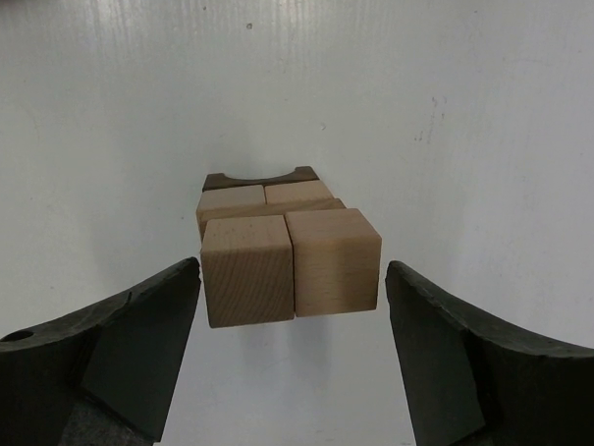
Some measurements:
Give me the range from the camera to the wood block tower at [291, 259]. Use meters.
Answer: Approx. 0.128m
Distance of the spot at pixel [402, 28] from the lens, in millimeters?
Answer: Approx. 202mm
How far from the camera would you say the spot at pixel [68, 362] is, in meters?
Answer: Approx. 0.070m
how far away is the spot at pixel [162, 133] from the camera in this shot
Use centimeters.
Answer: Approx. 20.7cm
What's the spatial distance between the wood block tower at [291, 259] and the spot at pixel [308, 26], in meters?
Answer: Approx. 0.132m
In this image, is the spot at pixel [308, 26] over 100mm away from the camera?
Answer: Yes
